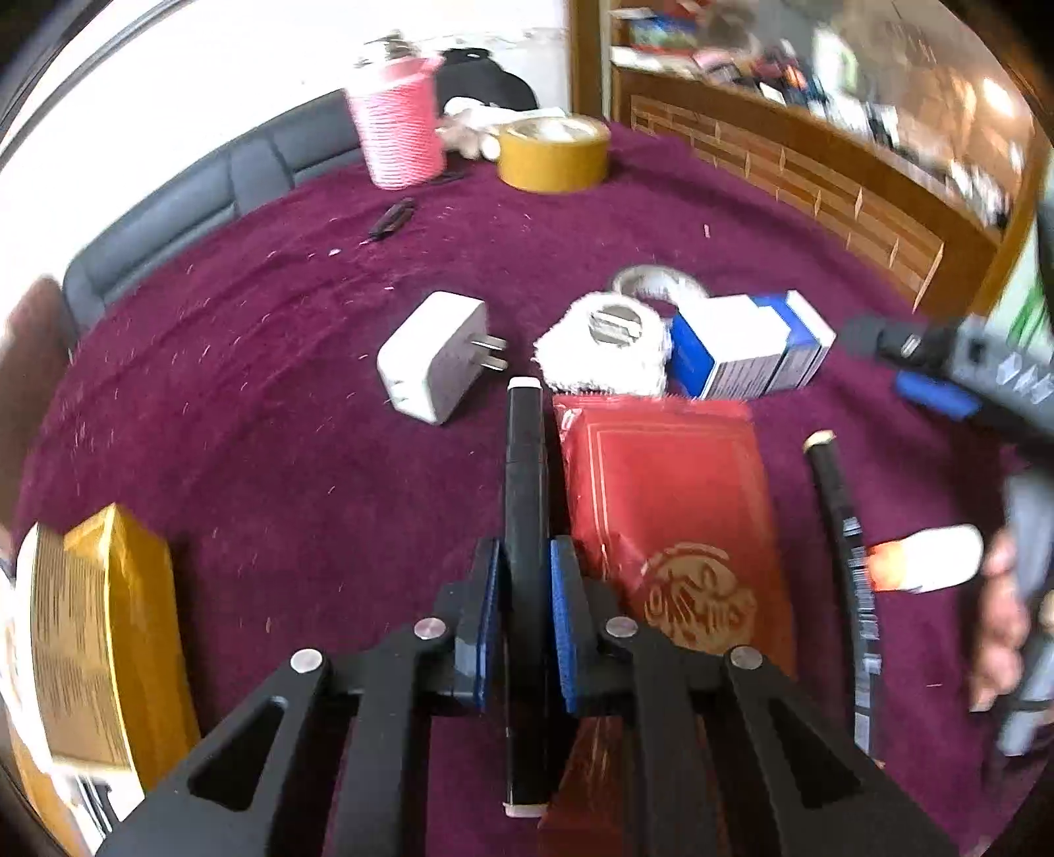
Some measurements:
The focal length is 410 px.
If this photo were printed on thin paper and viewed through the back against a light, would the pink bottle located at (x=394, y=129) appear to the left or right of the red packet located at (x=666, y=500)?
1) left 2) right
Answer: 2
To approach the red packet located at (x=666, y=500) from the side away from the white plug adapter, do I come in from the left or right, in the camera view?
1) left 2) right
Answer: 2
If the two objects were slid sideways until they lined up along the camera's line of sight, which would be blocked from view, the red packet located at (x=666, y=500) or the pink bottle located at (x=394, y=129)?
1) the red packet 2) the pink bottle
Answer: 2
